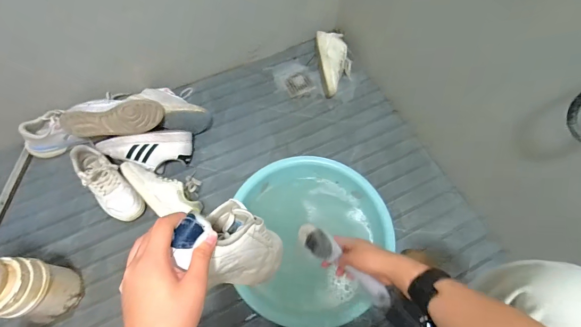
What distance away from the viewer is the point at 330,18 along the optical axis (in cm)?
109.4

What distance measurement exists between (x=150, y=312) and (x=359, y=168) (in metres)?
0.72

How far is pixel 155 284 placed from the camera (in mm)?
285

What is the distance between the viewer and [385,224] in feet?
2.34

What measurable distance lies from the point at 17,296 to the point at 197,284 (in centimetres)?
55.8

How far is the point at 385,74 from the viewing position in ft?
3.30

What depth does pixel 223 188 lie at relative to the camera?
34.64 inches

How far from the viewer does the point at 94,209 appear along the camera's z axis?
0.85 m

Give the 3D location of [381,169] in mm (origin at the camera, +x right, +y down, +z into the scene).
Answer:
(264, 16, 913)

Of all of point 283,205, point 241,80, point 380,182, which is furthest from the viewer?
point 241,80

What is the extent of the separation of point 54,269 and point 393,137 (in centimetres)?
92.3

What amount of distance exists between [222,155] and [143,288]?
2.221ft

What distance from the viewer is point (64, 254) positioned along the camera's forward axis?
2.640 ft

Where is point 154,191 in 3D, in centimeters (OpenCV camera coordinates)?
(-34.2, 7.2, 79.5)

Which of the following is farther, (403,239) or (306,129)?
(306,129)

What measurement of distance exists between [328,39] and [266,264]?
2.642 ft

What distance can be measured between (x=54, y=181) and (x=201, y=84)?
50.3 cm

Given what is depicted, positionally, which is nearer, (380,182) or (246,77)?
(380,182)

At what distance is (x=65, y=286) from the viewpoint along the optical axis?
27.82 inches

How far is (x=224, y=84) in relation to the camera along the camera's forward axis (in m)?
1.04

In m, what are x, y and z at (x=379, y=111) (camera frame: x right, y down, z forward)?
(0.279, -0.163, 0.995)

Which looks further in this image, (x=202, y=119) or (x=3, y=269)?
(x=202, y=119)

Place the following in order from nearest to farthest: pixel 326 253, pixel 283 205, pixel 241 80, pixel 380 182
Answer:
1. pixel 326 253
2. pixel 283 205
3. pixel 380 182
4. pixel 241 80
